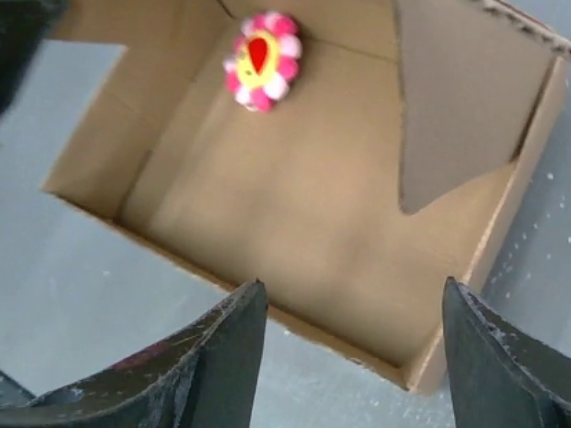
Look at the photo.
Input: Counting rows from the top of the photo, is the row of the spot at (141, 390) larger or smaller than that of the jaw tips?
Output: larger
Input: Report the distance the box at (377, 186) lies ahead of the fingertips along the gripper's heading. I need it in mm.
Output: 154
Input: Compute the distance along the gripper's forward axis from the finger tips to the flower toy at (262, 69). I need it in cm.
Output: 22.8
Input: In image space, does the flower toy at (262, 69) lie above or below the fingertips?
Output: above
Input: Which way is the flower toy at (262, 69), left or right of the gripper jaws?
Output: left
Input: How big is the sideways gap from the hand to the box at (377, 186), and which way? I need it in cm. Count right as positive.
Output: +1.1
